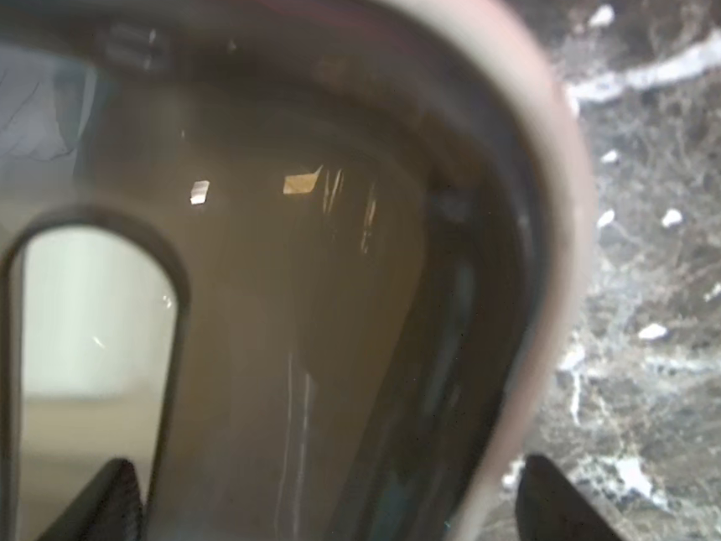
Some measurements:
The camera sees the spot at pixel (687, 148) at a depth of five inches.
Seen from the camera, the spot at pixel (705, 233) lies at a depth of six inches.
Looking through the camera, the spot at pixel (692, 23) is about five inches away.
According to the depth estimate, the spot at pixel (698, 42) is five inches from the camera.
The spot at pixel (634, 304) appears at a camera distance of six inches.
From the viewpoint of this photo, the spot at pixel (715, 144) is five inches away.
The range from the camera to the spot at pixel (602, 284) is six inches.
